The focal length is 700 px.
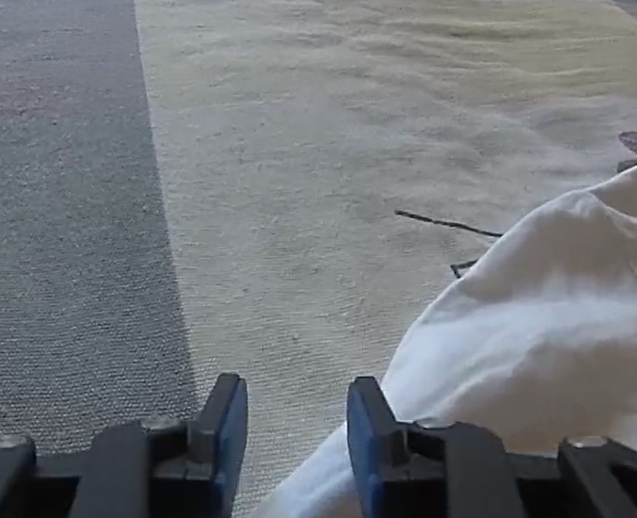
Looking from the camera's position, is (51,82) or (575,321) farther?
(51,82)

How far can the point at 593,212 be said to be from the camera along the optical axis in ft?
0.889

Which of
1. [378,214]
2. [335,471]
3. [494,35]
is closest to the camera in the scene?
[335,471]

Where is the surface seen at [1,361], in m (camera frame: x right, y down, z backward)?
(-0.092, 0.030, -0.188)

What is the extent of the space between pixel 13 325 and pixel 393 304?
0.395ft

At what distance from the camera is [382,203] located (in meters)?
0.263

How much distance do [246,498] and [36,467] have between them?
87 mm

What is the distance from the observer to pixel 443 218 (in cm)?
26.4

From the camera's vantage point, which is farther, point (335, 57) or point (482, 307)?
point (335, 57)

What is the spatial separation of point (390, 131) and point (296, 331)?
12.3 cm

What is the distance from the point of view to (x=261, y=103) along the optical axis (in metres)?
0.299

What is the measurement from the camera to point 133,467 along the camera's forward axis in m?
0.086

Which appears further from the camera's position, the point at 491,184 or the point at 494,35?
the point at 494,35

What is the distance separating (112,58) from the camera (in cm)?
31.1

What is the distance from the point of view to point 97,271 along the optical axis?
21.9 cm

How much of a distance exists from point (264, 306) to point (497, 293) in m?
0.079

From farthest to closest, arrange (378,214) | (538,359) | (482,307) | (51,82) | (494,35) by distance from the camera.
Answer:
(494,35) > (51,82) > (378,214) > (482,307) > (538,359)

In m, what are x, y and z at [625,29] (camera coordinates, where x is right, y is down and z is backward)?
(0.212, -0.155, -0.432)

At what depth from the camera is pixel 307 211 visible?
254 millimetres

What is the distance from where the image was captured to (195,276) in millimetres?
223

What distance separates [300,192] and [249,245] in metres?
0.035

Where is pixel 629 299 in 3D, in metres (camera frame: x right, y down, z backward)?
(0.117, 0.016, -0.245)

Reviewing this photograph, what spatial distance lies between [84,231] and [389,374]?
0.113 m
